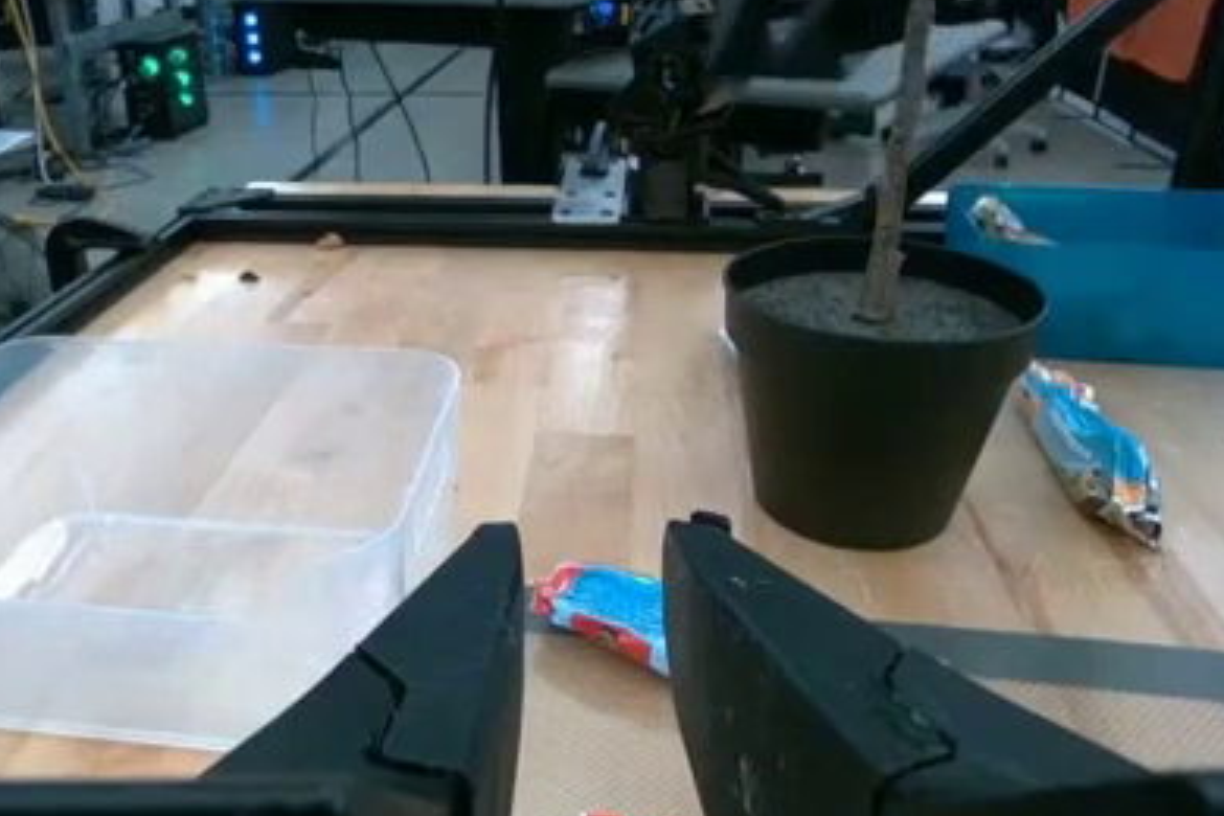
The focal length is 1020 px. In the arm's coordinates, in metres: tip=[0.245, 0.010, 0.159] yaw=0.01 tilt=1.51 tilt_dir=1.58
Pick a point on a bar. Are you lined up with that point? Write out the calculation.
Bar: pixel (607, 613)
Spot straight below the gripper: below the picture
Offset right in the picture ≈ 0.027 m
Offset up in the picture ≈ 0.203 m
Picture right, in the arm's axes = (cos(yaw), sin(yaw)) = (cos(0.01), sin(0.01)) = (1.000, 0.010)
Picture up, in the arm's axes = (-sin(yaw), cos(yaw)) = (-0.010, 1.000)
Move = offset right * picture right + offset up * picture up = 0.027 * (1.000, 0.010) + 0.203 * (-0.010, 1.000) = (0.025, 0.203) m
Target = tip + move = (0.245, 0.010) + (0.025, 0.203) = (0.270, 0.213) m
Distance to move = sqrt(0.025^2 + 0.203^2) = 0.205 m
Lined up (within 0.02 m)? 0.205 >= 0.02, so no
